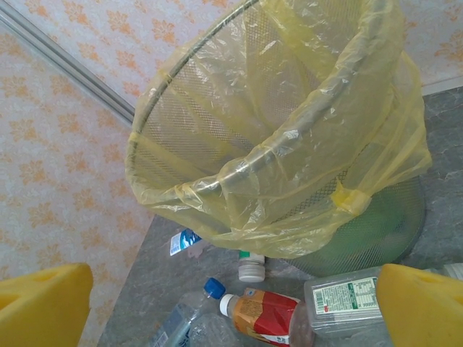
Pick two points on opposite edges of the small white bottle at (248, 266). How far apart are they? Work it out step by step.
Real span ≈ 3.9 cm
Edge pixels: (239, 266), (264, 266)
Span in pixels = 264 - 239 = 25 px
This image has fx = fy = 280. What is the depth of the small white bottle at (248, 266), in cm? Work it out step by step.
Depth = focal length * real span / span in pixels = 280 * 3.9 / 25 = 43.7 cm
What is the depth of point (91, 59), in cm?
66.6
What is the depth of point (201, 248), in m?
0.57
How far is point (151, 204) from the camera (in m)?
0.21
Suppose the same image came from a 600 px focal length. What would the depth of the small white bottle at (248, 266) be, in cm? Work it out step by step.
Depth = focal length * real span / span in pixels = 600 * 3.9 / 25 = 93.6 cm
